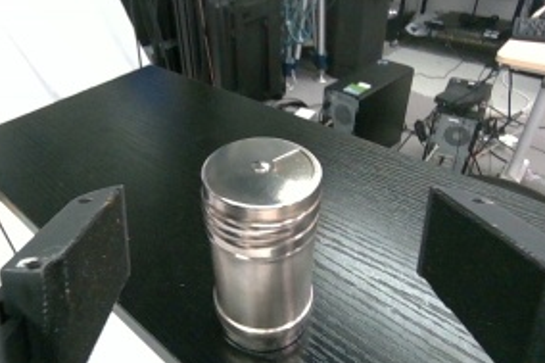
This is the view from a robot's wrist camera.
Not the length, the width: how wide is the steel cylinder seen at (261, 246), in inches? Around 1.4 inches.
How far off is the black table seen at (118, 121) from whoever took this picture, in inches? Around 13.5 inches.
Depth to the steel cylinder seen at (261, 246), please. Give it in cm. Around 13.5 centimetres.
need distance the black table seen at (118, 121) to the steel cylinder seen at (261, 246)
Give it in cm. Around 24.5 centimetres.
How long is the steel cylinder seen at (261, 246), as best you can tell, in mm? Around 90 millimetres.
